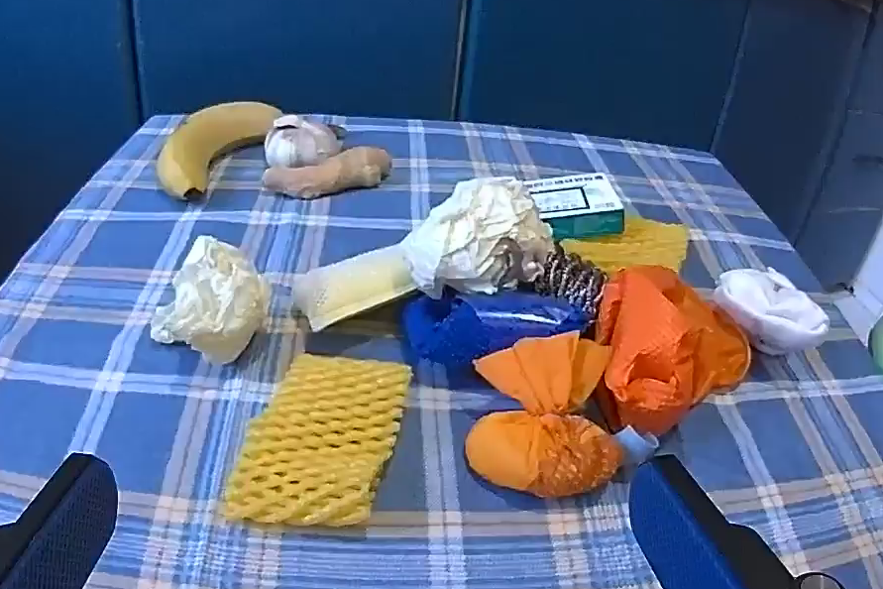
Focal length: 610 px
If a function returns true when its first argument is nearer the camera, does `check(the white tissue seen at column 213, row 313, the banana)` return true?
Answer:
yes
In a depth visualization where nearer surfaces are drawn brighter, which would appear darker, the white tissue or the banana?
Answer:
the banana
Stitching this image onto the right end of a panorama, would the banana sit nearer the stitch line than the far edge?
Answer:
yes
